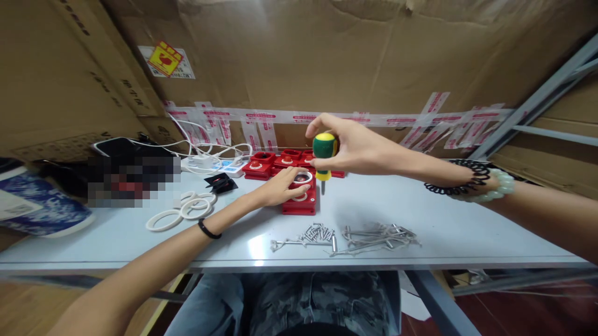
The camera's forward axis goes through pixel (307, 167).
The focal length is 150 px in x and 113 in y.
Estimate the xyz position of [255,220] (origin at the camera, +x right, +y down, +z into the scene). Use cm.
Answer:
(-10.4, 14.1, 29.5)

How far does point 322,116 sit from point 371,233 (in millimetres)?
276

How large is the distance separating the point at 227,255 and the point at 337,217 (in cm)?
20.5

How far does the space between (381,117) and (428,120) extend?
140 mm

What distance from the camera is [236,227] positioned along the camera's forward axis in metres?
0.281

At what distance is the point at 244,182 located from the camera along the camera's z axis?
0.408m

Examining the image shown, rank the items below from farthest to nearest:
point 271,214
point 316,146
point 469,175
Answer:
point 271,214, point 316,146, point 469,175

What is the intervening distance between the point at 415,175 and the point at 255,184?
1.219ft

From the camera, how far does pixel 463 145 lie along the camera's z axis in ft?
1.635

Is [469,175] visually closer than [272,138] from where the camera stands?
Yes

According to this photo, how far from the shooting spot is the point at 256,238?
0.259m

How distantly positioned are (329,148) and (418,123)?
41.0 cm

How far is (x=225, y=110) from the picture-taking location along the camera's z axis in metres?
0.411

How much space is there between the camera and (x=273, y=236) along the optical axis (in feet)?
0.860

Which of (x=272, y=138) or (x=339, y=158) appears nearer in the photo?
(x=339, y=158)

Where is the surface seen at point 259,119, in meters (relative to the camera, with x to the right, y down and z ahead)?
(-0.137, -0.179, 0.419)

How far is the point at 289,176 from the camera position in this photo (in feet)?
1.005

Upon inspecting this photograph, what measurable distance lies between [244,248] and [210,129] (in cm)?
44.5

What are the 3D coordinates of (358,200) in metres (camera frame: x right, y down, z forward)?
(0.120, 0.104, 0.347)

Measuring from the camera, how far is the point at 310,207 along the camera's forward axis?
0.998 ft

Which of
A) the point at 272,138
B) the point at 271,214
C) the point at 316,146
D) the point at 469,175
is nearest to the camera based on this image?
the point at 469,175

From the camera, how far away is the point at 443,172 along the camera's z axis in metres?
0.116

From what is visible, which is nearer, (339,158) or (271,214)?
(339,158)
